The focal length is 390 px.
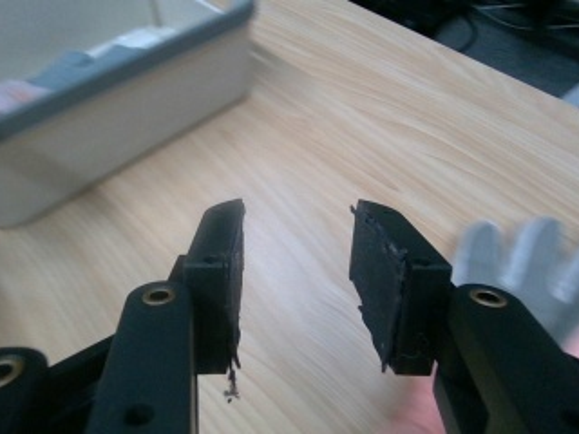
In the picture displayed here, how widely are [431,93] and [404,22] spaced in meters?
1.321

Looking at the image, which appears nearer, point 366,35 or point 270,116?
point 270,116

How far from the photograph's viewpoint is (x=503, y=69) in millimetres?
1441

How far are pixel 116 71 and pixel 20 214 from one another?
0.400 ft

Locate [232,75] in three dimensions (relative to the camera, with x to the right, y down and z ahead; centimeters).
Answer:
(-4.8, -11.8, 32.2)

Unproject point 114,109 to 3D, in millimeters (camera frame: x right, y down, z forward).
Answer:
(-120, -74, 259)

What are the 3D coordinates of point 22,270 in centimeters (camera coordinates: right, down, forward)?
(-17.8, 3.6, 24.7)

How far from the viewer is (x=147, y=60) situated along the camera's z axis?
24.9 cm

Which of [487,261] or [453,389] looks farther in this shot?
[487,261]

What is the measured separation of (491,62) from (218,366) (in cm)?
167.3

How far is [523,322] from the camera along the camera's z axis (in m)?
0.067

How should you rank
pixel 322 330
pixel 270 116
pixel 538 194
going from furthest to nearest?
1. pixel 270 116
2. pixel 538 194
3. pixel 322 330

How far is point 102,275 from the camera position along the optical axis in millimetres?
248

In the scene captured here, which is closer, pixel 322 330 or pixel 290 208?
pixel 322 330

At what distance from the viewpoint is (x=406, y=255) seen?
0.079 m

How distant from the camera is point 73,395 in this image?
6.2 centimetres

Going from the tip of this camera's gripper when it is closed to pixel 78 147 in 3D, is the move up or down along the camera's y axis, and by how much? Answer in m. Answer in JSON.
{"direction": "up", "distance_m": 0.056}

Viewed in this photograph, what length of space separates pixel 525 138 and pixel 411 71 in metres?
0.119

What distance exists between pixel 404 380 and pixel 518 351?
175mm

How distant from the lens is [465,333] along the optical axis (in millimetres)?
66

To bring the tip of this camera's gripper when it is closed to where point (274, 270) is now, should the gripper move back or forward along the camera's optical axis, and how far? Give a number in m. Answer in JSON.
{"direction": "forward", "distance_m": 0.143}

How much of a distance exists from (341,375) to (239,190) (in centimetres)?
14.6

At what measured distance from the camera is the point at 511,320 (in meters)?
0.067

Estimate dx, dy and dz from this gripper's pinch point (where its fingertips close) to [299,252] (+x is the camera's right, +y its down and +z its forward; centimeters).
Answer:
(0.6, 1.5, 15.1)

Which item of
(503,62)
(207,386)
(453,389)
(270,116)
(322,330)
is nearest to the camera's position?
(453,389)

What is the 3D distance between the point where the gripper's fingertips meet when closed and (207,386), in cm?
13.8

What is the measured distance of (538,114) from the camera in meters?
0.354
